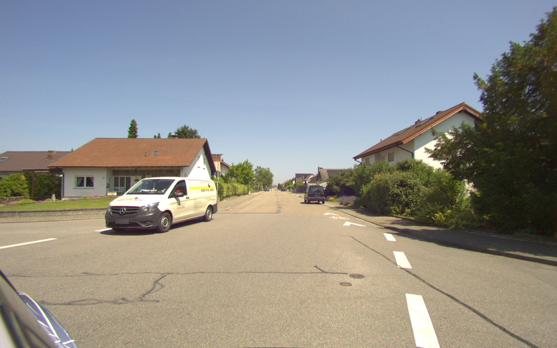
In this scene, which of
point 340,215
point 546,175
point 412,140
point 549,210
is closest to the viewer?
point 549,210

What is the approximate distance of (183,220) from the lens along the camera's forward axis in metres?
10.5

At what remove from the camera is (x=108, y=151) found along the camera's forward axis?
111ft

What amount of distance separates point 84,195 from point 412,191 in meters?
31.5

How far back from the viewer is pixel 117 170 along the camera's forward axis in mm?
32009

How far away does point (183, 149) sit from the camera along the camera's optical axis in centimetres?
3460

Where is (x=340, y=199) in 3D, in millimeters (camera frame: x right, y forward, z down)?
(7259, 31777, 2785)

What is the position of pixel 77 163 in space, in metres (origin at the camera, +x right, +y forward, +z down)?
(-20.71, 30.53, -0.93)

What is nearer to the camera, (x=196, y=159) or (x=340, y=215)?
(x=340, y=215)

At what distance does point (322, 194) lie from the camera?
2752 cm

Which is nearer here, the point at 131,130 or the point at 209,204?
the point at 209,204

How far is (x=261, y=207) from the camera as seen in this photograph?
2373 cm

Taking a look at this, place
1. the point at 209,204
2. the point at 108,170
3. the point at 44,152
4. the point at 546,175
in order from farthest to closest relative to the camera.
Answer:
the point at 44,152 > the point at 108,170 > the point at 209,204 > the point at 546,175

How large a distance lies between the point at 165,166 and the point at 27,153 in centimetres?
3286

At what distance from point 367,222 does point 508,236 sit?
19.0 ft

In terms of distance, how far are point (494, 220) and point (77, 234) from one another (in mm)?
14357

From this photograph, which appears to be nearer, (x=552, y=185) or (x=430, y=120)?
(x=552, y=185)

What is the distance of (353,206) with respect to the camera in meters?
23.5

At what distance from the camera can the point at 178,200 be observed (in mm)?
10087

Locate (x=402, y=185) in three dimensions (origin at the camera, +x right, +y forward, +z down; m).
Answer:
(7.00, 15.81, 0.65)

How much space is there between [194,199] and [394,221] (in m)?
9.14

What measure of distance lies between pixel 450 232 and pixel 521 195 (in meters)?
2.63

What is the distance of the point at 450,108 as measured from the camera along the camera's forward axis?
85.3 ft
